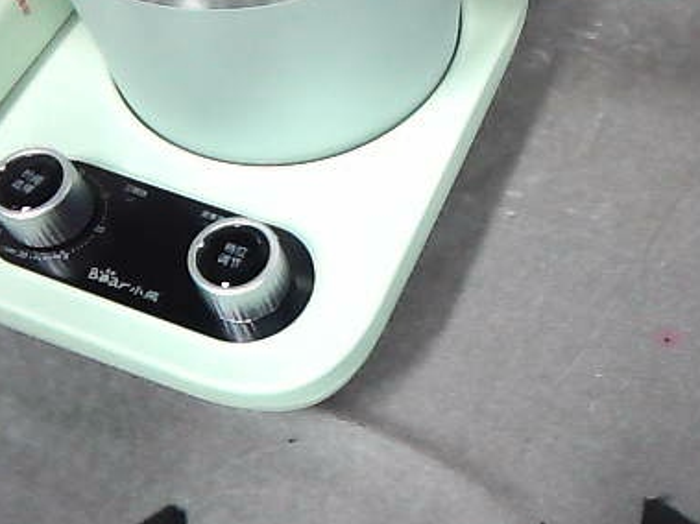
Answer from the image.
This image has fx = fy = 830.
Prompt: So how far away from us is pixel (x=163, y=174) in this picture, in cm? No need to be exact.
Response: approximately 34 centimetres

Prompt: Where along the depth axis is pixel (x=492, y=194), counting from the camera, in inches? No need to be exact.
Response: approximately 15 inches

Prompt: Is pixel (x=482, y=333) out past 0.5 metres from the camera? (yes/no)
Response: no

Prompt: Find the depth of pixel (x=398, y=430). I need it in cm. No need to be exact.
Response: approximately 33 centimetres

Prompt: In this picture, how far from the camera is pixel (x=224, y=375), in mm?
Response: approximately 296 millimetres

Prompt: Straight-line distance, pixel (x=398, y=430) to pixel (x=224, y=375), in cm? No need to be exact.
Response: approximately 8 centimetres

